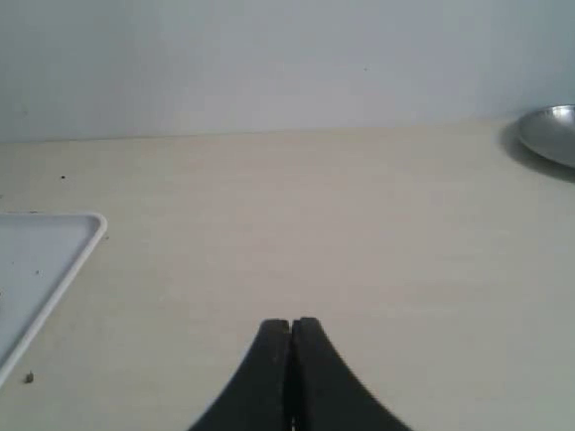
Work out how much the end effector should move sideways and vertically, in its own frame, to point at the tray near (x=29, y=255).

Left: 23.5 cm; down: 12.0 cm

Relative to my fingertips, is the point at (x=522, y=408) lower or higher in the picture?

Lower

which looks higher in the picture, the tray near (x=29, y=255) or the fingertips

The tray near (x=29, y=255)

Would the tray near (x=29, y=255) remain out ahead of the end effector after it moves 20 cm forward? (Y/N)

Y

